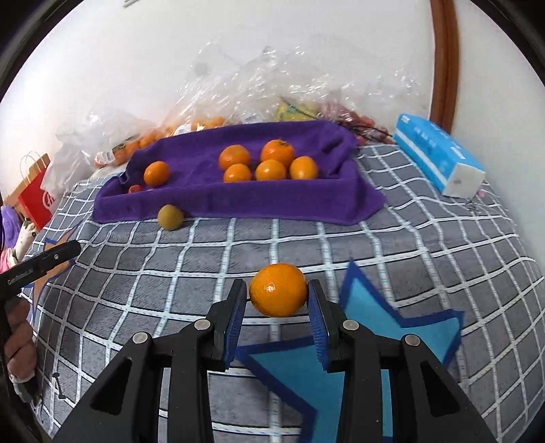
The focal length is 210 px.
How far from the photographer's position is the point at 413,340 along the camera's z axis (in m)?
0.061

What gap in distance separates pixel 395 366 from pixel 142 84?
2.240 ft

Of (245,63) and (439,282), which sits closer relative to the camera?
(439,282)

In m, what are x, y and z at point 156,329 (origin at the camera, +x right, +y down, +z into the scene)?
(-0.089, 0.072, 0.126)

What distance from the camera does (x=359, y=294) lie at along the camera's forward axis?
140 mm

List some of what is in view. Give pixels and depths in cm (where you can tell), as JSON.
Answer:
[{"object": "yellow-green fruit", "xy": [171, 217], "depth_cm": 19.6}, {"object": "purple towel", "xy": [238, 203], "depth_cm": 20.3}, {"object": "blue tissue pack", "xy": [439, 159], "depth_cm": 20.3}, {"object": "small red fruit", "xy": [136, 188]}, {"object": "orange mandarin", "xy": [277, 300], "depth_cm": 10.5}]

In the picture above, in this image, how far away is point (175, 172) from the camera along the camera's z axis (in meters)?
0.299

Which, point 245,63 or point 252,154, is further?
point 245,63

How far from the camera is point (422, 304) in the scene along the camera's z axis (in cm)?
12.1

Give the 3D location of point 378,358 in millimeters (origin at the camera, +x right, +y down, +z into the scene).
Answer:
(35, 44, 57)

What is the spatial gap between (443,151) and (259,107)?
1.097 feet

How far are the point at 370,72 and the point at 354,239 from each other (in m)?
0.461

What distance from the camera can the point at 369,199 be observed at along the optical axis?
205 millimetres

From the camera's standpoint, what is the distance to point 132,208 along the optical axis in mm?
213

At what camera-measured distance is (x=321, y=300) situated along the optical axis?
95mm

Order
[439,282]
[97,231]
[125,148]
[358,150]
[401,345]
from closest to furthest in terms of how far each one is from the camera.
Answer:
[401,345] → [439,282] → [97,231] → [358,150] → [125,148]

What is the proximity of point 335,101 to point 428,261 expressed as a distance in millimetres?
312

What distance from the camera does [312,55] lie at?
13.43 inches
